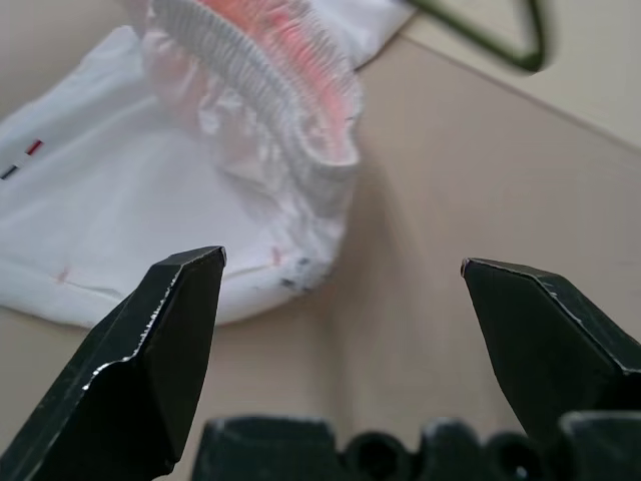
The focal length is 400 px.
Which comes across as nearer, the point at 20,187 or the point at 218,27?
the point at 218,27

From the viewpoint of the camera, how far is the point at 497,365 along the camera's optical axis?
87mm

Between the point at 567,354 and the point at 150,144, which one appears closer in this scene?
the point at 567,354

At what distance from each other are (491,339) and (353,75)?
9.1 cm

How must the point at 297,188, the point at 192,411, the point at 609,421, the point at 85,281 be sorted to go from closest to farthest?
the point at 609,421 < the point at 192,411 < the point at 297,188 < the point at 85,281

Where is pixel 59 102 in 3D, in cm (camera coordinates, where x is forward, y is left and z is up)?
(29.1, 19.0, 10.2)

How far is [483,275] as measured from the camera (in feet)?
0.313

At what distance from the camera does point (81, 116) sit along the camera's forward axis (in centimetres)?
28.3

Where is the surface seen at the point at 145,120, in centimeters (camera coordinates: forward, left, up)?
(27.8, 12.0, 8.4)

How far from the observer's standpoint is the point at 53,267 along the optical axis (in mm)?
221

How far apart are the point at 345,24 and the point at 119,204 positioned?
21.5 centimetres

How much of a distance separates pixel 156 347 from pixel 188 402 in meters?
0.018

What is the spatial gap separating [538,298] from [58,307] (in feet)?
0.729

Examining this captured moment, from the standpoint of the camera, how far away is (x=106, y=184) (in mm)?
252

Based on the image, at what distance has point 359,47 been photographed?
0.289 meters

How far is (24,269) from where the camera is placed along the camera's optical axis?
22.1cm

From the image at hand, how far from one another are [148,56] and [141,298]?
15.7 centimetres

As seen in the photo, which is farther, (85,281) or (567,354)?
(85,281)

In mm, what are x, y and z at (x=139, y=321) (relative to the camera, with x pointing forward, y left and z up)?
(62, 28, -13)

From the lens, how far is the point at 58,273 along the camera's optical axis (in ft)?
0.716

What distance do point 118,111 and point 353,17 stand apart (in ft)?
0.635

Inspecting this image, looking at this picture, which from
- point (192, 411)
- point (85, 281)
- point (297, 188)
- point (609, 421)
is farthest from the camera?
point (85, 281)

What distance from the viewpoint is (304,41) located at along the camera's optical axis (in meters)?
0.136
